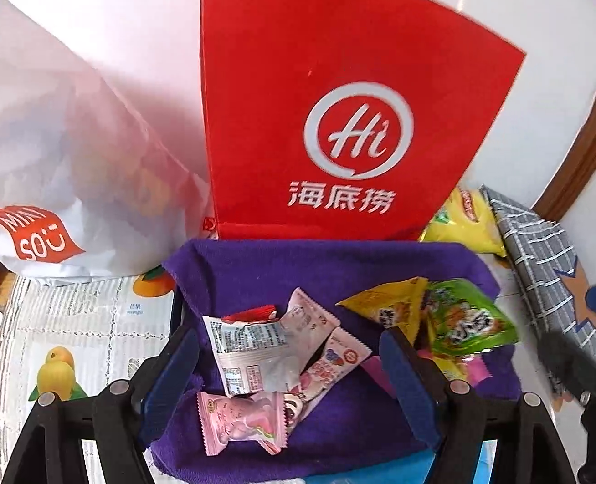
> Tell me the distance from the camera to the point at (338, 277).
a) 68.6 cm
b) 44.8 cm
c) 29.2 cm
c
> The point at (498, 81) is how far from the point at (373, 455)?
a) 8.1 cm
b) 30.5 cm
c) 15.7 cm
b
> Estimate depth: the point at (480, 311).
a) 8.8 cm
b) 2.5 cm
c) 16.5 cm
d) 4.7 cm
c
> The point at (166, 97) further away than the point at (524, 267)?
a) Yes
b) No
b
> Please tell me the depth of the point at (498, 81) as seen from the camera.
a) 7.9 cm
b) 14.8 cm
b
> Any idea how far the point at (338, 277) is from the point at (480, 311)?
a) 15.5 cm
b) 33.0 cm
a
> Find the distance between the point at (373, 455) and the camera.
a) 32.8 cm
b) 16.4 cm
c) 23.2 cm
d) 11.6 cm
b
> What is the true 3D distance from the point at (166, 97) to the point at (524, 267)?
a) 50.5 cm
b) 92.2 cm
a
